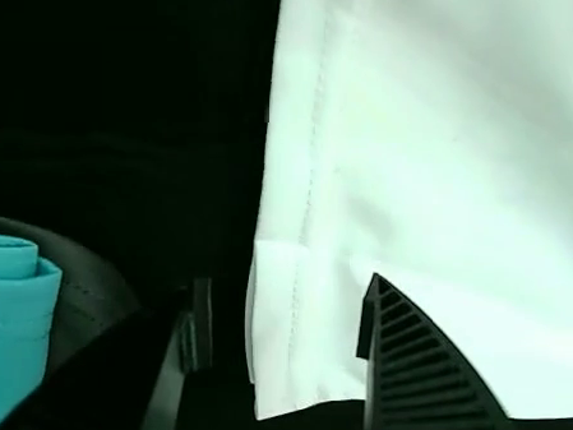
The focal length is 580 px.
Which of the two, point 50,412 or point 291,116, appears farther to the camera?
point 291,116

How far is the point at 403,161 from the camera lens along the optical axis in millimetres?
167

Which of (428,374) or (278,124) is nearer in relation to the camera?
(428,374)

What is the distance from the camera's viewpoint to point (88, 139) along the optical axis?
0.496 feet

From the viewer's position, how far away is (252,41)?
0.145 metres

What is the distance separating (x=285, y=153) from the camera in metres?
0.152

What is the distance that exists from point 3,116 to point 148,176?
4.0cm

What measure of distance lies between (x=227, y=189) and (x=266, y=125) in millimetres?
22

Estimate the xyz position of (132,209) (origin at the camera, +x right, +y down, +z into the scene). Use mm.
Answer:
(-43, -1, 160)

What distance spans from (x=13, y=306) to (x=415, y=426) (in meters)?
0.105

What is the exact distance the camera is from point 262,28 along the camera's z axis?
0.144 m

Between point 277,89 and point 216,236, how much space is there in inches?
1.82

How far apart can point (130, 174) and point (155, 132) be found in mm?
14

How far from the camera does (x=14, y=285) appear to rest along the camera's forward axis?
0.143 metres

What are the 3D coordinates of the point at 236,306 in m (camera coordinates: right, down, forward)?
(-0.015, 0.028, 0.176)

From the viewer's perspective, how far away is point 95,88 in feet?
0.478

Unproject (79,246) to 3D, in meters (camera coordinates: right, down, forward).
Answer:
(-0.057, 0.009, 0.157)

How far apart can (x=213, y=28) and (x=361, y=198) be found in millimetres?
61

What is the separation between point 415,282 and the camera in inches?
6.89

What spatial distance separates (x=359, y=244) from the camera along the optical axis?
6.65 inches
